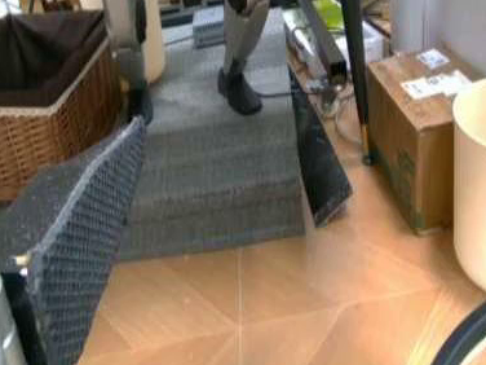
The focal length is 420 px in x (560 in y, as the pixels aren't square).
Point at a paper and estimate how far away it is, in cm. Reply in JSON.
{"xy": [438, 84], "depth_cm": 91.6}
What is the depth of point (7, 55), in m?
1.16
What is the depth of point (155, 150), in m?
1.05
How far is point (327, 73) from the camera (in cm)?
123.6
